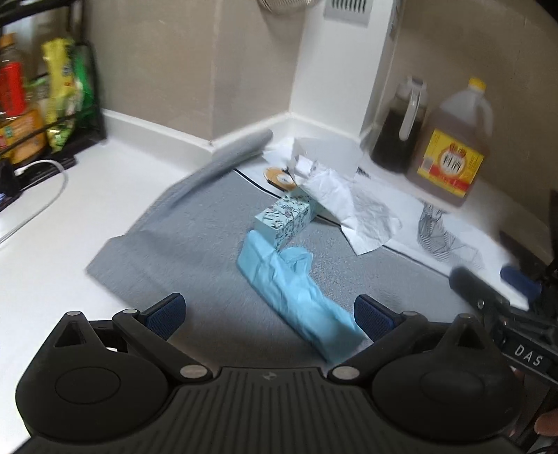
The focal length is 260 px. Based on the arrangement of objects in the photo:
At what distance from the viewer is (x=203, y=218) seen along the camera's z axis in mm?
260

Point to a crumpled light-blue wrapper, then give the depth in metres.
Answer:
(296, 290), 0.177 metres

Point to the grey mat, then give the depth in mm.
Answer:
(195,244), 233 mm

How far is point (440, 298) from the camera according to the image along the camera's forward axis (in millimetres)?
227

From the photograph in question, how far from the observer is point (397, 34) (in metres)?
0.389

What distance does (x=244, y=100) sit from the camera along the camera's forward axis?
1.099ft

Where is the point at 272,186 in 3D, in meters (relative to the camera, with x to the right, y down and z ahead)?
(0.001, -0.059, 0.324)

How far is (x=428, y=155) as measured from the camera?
388mm

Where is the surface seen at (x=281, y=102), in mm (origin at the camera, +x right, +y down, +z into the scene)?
(18, -233, 422)

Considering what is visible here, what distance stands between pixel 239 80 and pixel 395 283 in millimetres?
314

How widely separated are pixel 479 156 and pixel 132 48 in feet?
1.970

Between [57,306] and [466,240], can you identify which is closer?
[57,306]

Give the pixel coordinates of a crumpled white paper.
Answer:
(352, 203)

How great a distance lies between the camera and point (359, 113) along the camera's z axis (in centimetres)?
42.1

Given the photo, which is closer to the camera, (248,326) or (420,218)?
(248,326)

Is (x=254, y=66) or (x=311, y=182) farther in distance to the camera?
(x=254, y=66)

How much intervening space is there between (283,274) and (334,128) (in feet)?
1.196

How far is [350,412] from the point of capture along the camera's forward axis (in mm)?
45

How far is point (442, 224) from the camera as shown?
1.029 ft

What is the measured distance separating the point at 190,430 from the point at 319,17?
1.922 ft

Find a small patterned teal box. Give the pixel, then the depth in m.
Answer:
[284,218], 0.235 m
